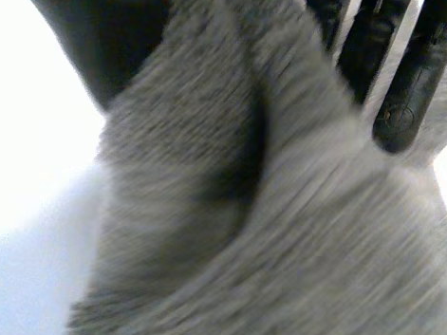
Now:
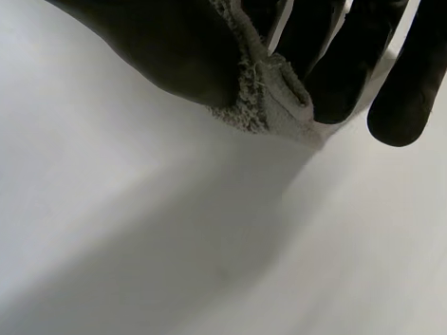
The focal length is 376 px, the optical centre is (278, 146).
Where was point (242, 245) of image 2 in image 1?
out of view
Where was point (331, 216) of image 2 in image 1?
out of view
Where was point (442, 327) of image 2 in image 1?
out of view
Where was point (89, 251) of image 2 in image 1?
out of view
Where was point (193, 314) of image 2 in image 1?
out of view
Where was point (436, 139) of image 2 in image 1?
out of view
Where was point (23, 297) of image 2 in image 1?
out of view
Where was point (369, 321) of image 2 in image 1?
out of view
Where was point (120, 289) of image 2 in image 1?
out of view
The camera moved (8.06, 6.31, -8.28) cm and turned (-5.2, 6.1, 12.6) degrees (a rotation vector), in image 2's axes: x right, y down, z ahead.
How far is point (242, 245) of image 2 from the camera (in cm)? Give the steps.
Match in image 1: out of view, so can't triangulate
Depth ~ 24.3 cm
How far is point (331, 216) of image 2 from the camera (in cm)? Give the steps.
Match in image 1: out of view, so can't triangulate
Depth ~ 29.0 cm
